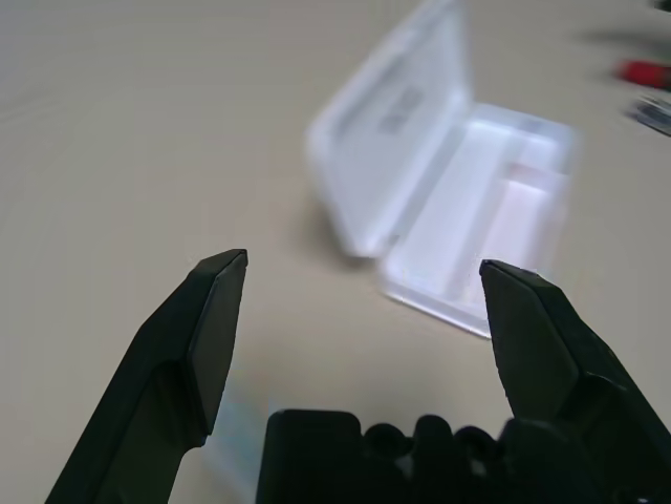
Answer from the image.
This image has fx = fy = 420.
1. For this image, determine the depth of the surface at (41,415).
about 20 cm
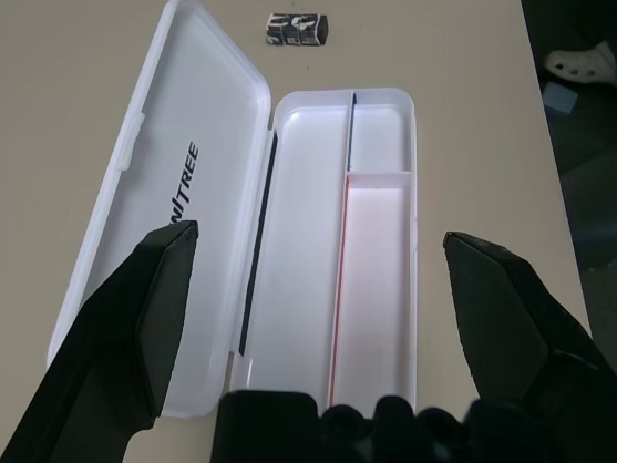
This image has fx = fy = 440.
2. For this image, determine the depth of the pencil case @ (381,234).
about 24 cm
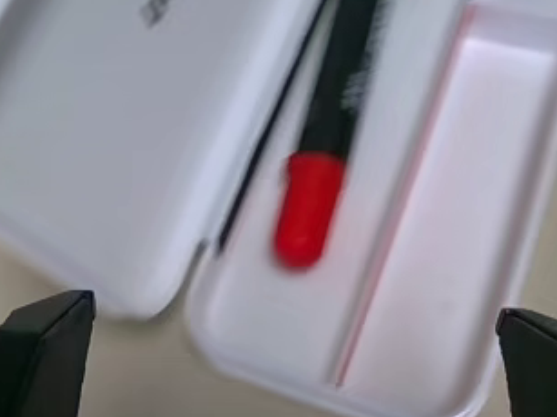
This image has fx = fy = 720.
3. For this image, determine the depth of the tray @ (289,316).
about 21 cm
